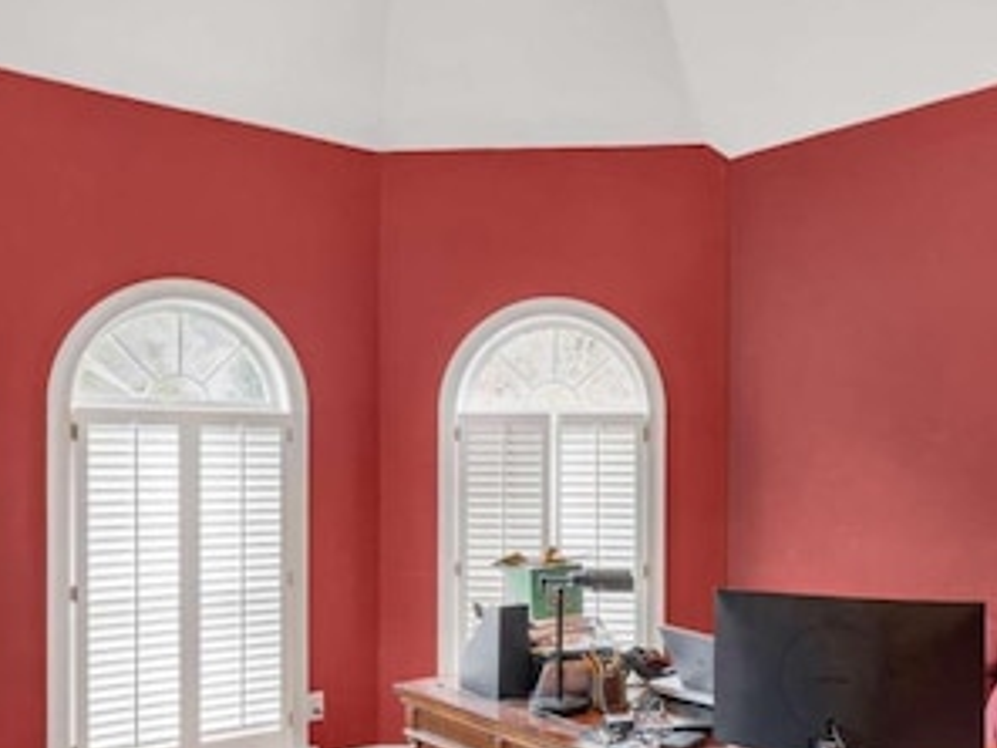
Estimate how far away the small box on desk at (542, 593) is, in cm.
319.9
